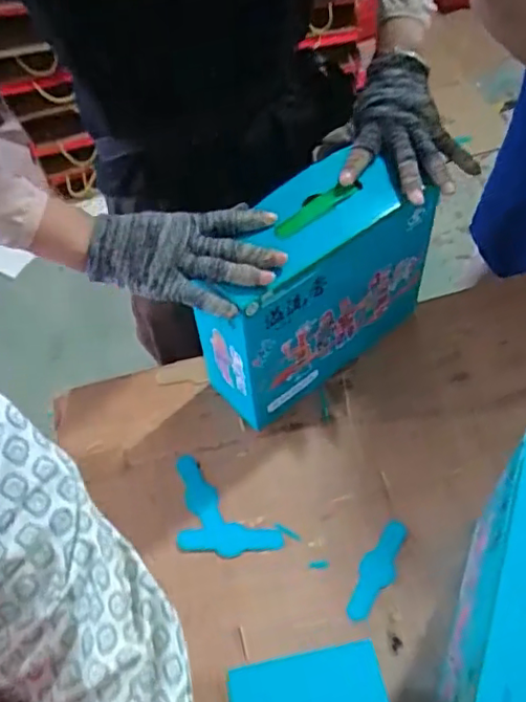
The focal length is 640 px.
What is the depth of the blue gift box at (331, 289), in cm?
70.1
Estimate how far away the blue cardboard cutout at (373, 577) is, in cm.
64.2
